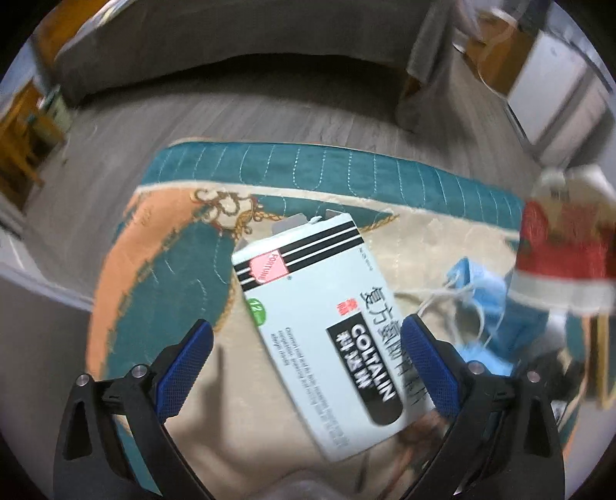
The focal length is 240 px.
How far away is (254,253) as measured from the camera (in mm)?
124

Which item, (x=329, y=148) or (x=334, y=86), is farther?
(x=334, y=86)

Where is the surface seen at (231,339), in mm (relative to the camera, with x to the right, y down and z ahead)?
(-45, 49, 125)

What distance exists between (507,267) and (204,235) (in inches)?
8.97

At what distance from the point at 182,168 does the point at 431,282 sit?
20.0 centimetres

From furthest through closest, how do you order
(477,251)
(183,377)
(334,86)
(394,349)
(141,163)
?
(334,86) → (141,163) → (477,251) → (394,349) → (183,377)

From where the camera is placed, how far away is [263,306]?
115 mm

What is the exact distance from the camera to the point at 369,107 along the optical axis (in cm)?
55.5

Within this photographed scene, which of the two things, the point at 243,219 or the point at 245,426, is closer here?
the point at 245,426

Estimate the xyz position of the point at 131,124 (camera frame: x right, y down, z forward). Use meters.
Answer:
(-0.604, -0.443, 0.544)

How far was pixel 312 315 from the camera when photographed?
0.370ft

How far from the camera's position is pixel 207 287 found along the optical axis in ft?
0.441

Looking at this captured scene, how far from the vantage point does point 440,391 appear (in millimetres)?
67

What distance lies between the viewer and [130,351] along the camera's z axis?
0.114m

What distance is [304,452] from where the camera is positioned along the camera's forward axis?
0.102 meters

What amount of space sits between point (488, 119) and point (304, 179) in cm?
98.8

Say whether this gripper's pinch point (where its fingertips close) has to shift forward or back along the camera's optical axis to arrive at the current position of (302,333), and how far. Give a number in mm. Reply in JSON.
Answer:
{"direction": "back", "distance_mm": 20}

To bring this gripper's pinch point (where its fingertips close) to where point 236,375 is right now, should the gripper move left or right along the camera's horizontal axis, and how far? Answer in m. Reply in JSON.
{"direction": "left", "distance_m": 0.041}

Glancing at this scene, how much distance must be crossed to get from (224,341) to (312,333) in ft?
0.176

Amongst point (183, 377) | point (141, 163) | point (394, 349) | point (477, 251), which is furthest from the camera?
point (141, 163)

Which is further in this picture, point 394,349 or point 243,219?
point 243,219

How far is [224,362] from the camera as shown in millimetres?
120

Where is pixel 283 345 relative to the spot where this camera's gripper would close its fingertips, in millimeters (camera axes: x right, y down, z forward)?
(-12, 10, -21)

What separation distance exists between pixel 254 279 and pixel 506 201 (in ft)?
0.718

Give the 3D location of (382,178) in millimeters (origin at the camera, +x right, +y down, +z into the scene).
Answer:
(52, -54, 157)

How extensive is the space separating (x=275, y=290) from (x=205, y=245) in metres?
0.060

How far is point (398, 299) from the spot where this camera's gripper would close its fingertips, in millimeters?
56
